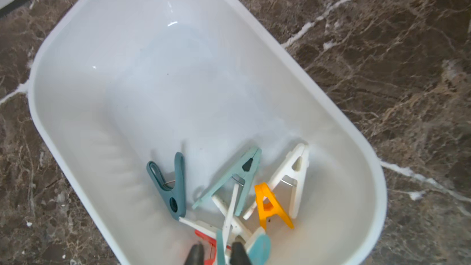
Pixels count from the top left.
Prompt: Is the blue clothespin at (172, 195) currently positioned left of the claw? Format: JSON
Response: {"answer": true}

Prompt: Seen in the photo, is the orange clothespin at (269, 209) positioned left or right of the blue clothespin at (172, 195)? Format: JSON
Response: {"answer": "right"}

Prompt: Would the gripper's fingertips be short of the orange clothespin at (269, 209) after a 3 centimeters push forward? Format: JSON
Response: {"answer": true}

